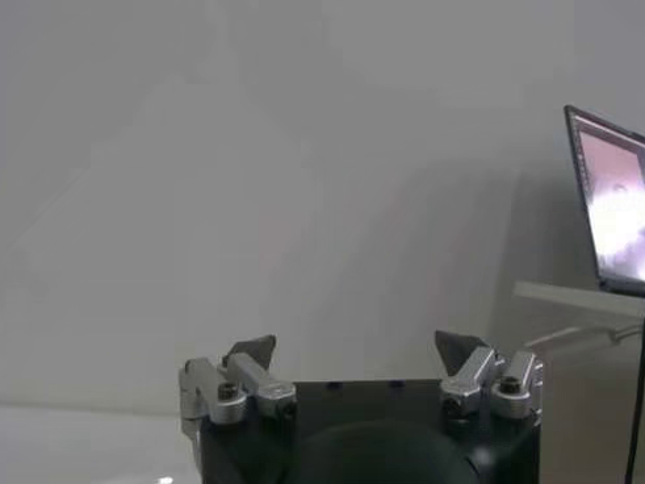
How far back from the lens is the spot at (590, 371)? 0.492 metres
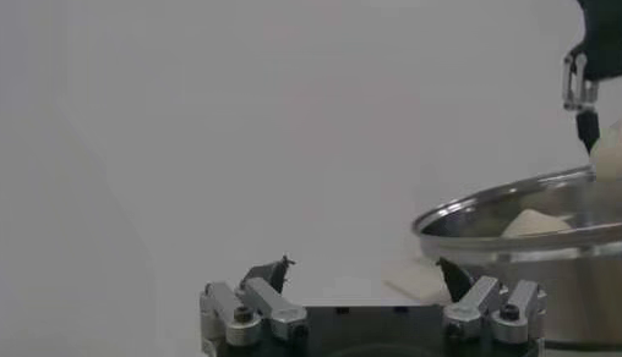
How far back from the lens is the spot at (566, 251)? 0.226 metres
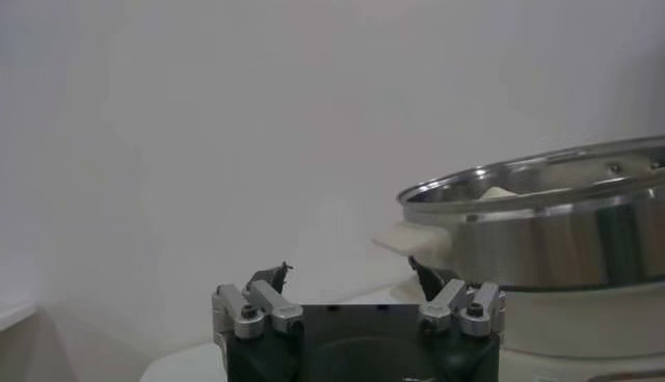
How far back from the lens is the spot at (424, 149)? 0.711 metres
